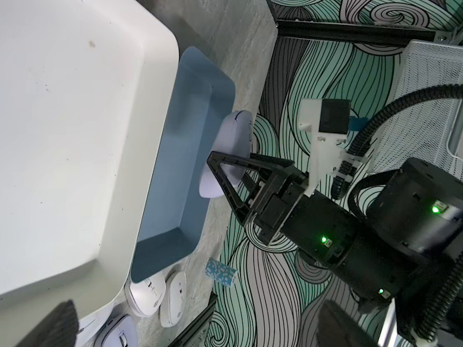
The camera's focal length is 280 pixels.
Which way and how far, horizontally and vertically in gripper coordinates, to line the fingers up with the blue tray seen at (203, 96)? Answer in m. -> right by 0.010 m, down by 0.045 m
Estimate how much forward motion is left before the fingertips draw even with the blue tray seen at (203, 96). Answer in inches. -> 14.9 in
